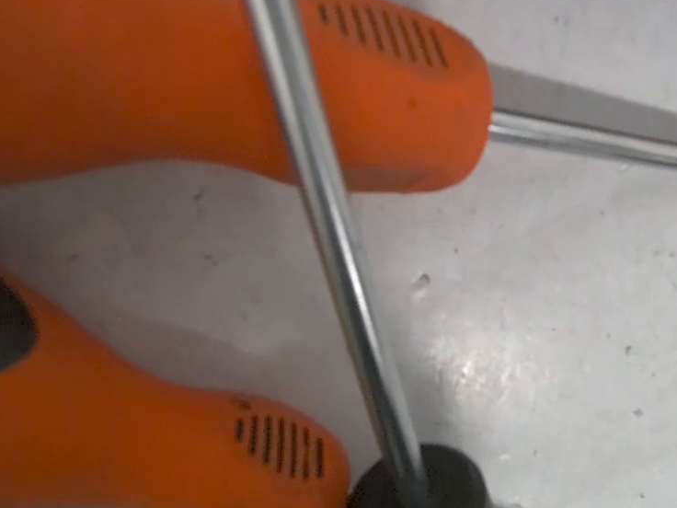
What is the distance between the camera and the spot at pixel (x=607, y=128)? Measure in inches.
It's about 3.8 in away.
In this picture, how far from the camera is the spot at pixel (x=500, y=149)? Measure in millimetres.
Depth: 93 mm.
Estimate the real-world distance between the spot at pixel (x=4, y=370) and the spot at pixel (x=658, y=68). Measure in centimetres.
Somewhere around 9.8 cm.
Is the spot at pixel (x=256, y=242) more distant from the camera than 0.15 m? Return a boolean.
false
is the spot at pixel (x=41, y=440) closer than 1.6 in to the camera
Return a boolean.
false
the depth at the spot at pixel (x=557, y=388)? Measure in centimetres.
Close to 11.0 cm.
